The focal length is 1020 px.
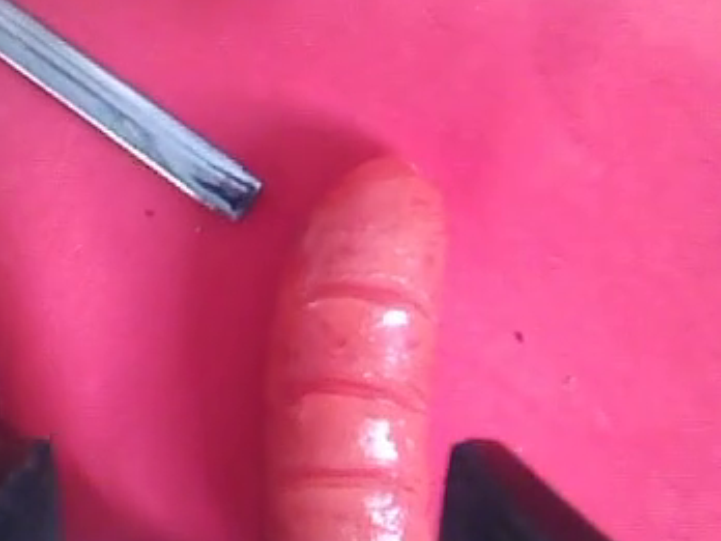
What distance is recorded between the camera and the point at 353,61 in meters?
0.18

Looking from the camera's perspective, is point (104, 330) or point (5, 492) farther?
point (104, 330)

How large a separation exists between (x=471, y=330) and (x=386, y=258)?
27mm

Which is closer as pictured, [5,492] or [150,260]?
[5,492]

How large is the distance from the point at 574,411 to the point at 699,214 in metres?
0.04

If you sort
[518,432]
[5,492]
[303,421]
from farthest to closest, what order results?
[518,432], [303,421], [5,492]

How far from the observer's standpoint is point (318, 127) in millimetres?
184

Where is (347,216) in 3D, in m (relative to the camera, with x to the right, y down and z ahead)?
(-0.002, -0.009, 0.172)

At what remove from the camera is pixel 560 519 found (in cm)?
10.0

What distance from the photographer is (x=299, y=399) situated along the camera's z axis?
17.1cm

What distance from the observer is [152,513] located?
199 millimetres

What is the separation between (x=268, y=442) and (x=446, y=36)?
7.7cm

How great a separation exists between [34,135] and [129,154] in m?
0.02

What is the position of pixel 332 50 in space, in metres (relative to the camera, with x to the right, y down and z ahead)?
(-0.005, -0.039, 0.180)

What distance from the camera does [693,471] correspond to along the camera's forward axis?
190 mm

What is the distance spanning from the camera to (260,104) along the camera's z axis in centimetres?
18.4

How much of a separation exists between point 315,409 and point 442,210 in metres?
0.04

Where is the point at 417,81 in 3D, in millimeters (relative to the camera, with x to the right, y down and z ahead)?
(10, -33, 180)

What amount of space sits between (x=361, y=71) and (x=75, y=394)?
0.08 metres

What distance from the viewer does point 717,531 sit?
191mm

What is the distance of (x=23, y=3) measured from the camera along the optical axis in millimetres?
185

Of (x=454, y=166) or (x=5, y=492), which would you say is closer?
(x=5, y=492)

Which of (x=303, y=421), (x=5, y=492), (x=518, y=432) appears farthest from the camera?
(x=518, y=432)
